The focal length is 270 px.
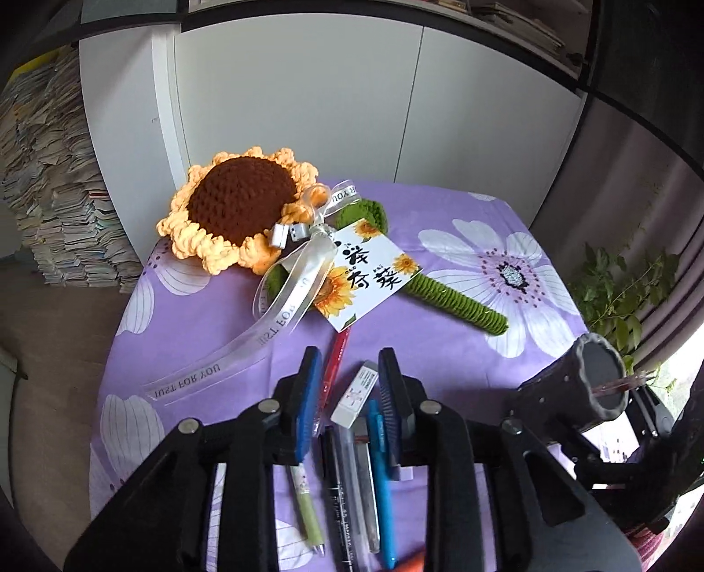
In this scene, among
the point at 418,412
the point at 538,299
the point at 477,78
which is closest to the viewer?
the point at 418,412

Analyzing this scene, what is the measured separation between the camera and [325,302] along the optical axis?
0.744 feet

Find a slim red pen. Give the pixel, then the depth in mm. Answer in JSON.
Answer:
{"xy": [333, 359], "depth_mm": 220}

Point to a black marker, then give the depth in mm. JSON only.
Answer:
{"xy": [338, 496], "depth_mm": 146}

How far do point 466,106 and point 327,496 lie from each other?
0.72 meters

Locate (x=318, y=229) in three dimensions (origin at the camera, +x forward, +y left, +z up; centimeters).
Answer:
(25.2, 3.3, 5.5)

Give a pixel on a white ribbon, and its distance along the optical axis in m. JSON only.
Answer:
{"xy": [282, 303], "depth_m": 0.197}

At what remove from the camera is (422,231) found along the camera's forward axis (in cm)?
35.1

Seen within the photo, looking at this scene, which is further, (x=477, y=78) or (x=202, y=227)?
(x=477, y=78)

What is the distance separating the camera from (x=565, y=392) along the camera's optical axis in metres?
0.13

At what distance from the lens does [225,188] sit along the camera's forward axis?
0.24 meters

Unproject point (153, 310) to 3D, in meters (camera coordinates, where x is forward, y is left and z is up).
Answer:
(0.229, 0.212, -0.024)

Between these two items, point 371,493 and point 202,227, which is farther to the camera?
point 202,227

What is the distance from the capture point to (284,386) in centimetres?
9.0

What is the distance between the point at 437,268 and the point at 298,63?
0.48 metres

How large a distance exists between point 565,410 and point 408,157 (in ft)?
2.02

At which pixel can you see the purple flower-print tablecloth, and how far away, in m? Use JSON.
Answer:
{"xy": [439, 343], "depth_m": 0.243}

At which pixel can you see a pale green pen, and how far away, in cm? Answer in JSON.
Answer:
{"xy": [306, 506], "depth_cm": 13.9}

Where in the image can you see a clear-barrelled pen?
(362, 475)

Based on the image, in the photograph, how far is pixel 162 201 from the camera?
1.703 ft

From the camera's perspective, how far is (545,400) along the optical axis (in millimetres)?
147

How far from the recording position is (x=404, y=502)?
0.15 m

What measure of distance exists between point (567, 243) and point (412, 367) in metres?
0.81
